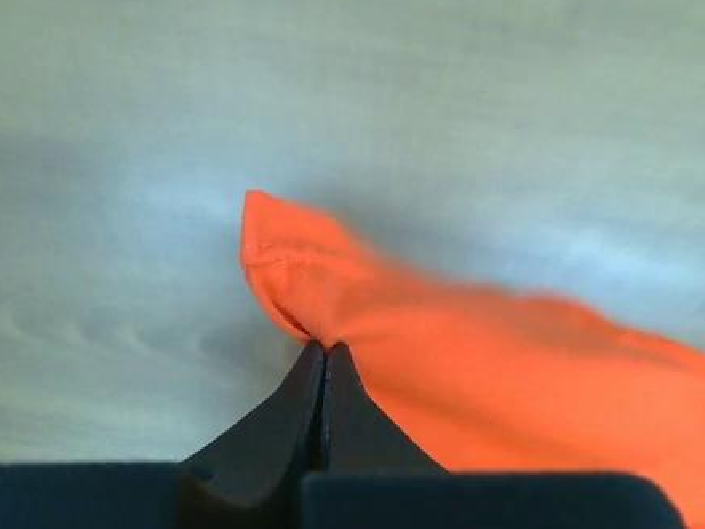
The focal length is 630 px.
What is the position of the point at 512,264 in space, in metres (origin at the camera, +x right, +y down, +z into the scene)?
(0.072, 0.000, 0.281)

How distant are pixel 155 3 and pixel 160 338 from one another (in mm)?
141

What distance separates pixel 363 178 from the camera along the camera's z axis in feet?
0.899

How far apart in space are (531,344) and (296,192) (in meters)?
0.117

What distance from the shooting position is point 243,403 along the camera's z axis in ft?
0.894

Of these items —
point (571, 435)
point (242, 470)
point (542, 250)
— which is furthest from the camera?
point (542, 250)

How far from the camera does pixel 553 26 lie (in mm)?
280

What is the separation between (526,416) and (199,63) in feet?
0.658

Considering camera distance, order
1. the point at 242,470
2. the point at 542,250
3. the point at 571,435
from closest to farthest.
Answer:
the point at 242,470 → the point at 571,435 → the point at 542,250

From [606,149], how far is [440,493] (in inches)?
11.08

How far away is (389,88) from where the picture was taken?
274 millimetres

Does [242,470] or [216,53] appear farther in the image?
[216,53]

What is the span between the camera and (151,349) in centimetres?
26.8

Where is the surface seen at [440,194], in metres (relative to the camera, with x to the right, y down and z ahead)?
(0.039, -0.031, 0.277)

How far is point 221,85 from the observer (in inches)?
10.54

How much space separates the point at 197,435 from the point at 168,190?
10.7 cm

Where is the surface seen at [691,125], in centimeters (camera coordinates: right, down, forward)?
(15.6, -6.4, 28.7)

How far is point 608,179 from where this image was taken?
0.284 m

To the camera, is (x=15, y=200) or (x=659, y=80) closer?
(x=15, y=200)

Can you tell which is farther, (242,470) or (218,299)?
(218,299)

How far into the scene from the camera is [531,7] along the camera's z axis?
0.279 meters

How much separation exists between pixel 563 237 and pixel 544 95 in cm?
6.4

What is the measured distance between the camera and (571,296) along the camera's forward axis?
0.932 ft
